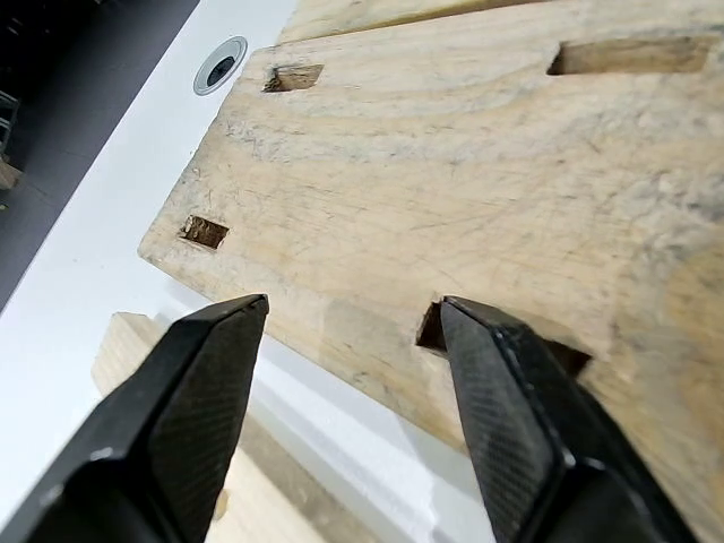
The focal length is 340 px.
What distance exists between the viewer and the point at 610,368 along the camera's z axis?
0.240 ft

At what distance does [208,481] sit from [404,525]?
65mm

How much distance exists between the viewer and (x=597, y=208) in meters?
0.09

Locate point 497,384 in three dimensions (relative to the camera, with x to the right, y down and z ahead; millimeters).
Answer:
(26, 18, 67)

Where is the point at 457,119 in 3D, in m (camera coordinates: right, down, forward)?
(0.031, -0.055, 0.111)

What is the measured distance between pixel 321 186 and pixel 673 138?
10.2 cm

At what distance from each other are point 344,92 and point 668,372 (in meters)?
0.14

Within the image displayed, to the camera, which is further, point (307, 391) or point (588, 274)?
point (307, 391)

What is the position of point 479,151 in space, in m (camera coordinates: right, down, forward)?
(0.036, -0.042, 0.105)

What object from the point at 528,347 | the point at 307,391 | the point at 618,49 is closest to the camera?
the point at 528,347

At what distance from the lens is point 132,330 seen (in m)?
0.16

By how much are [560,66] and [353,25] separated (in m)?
0.12

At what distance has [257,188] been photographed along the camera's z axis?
14.8cm

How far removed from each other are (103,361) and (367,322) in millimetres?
144

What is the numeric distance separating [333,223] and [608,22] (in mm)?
101

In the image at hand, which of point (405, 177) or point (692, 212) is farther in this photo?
point (405, 177)

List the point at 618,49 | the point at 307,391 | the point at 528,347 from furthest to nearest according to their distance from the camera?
1. the point at 307,391
2. the point at 618,49
3. the point at 528,347

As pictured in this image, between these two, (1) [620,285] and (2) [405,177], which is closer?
(1) [620,285]

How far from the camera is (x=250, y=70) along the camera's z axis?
18.4cm

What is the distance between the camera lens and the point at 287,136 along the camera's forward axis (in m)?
0.15

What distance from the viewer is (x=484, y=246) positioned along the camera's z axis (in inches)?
3.76

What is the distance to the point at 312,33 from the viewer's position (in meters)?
0.19

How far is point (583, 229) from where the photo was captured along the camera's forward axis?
8.6 cm
